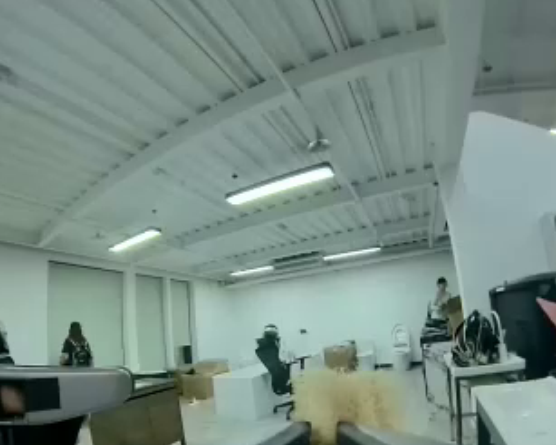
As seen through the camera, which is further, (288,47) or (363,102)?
(363,102)

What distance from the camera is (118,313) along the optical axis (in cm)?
450.8

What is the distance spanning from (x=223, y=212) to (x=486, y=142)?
3460mm

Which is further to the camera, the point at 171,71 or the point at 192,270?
the point at 192,270

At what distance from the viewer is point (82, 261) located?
432.4 cm

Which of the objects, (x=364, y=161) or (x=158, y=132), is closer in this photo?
(x=158, y=132)

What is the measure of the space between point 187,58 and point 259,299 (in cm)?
398.1

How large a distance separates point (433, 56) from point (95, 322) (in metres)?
5.605

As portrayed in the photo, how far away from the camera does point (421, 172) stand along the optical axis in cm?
299.5

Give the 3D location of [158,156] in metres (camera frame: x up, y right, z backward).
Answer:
(0.590, -1.025, -2.377)

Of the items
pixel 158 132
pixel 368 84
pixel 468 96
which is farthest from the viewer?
pixel 158 132

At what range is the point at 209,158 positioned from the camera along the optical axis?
2709 millimetres

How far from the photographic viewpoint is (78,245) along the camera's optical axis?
13.244 feet

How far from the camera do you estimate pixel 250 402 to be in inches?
115.27

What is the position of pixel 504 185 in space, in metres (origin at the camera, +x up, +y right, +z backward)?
(0.572, 2.542, -2.571)

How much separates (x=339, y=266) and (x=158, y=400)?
354.8 cm

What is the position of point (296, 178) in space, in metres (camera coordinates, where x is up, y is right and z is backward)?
(0.393, 0.155, -2.463)

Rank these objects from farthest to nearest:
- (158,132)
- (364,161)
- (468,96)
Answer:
(364,161) → (158,132) → (468,96)

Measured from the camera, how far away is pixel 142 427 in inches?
75.98

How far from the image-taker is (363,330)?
427.4cm

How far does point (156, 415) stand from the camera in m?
2.112

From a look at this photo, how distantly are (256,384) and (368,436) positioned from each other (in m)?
3.573

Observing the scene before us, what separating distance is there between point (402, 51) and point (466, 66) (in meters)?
0.410
